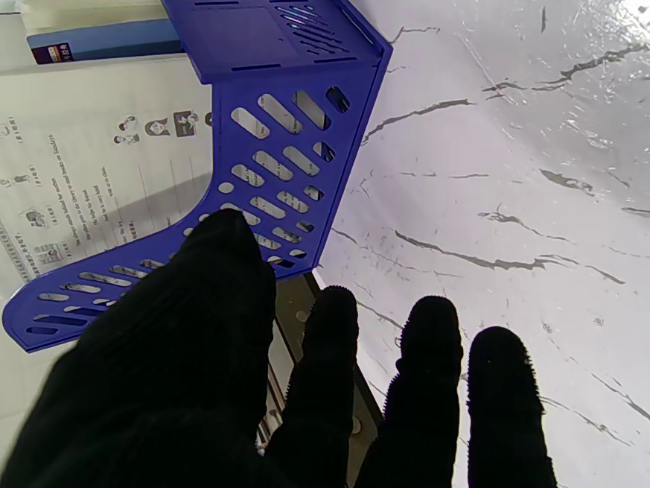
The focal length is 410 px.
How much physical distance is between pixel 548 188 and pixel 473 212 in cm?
5.0

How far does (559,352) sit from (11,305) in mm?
382

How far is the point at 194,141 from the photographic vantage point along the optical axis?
32.6 centimetres

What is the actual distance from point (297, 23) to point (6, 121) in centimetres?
20.3

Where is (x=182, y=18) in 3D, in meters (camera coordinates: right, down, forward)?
(-0.092, -0.145, 0.264)

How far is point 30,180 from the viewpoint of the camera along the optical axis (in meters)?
0.283

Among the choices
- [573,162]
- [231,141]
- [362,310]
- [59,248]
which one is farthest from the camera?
[362,310]

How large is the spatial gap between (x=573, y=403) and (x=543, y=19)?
184 millimetres

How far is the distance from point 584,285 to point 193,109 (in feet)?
0.916

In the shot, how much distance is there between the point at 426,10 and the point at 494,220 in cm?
12.6

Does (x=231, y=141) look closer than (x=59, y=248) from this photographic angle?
Yes

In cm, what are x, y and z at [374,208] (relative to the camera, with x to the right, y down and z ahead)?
(4.0, -2.9, 33.6)

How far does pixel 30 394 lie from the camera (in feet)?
1.592

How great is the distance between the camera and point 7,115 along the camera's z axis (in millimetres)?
257

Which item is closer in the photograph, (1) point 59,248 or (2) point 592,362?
(2) point 592,362

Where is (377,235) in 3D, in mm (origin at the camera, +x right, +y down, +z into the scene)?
(43, -6, 343)

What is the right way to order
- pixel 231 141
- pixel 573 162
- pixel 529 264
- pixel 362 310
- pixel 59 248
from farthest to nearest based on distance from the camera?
pixel 362 310, pixel 59 248, pixel 231 141, pixel 529 264, pixel 573 162

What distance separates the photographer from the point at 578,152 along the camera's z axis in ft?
0.602

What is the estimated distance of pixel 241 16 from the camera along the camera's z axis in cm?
27.7

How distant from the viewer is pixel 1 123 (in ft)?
0.844

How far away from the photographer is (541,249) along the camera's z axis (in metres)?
0.208

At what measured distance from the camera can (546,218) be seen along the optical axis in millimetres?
203
